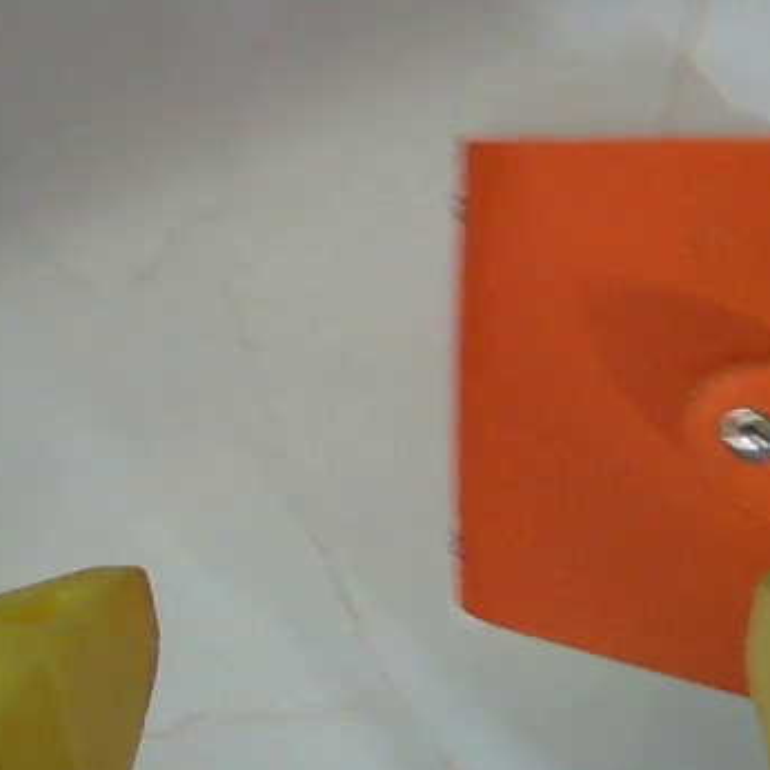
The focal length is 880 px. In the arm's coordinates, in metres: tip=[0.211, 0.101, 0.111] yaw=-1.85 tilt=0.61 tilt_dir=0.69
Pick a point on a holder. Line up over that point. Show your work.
Holder: at (637, 399)
Where the gripper would land: (664, 432)
Gap right in the picture ≈ -0.006 m
Gap up in the picture ≈ 0.006 m
Picture right, in the arm's axes = (cos(yaw), sin(yaw)) = (cos(-1.85), sin(-1.85)) = (-0.276, -0.961)
Picture up, in the arm's axes = (-sin(yaw), cos(yaw)) = (0.961, -0.276)
Move = gap right × picture right + gap up × picture up = -0.006 × (-0.276, -0.961) + 0.006 × (0.961, -0.276) = (0.007, 0.004) m
Target = tip + move = (0.211, 0.101) + (0.007, 0.004) = (0.218, 0.105) m
Length of the move = √(0.007² + 0.004²) = 0.008 m
Lined up already (within 0.02 m)? 0.008 < 0.02, so yes
